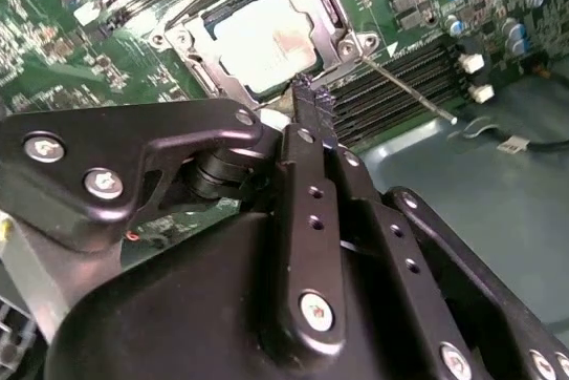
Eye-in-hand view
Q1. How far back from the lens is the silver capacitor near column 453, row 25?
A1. 8.1 in

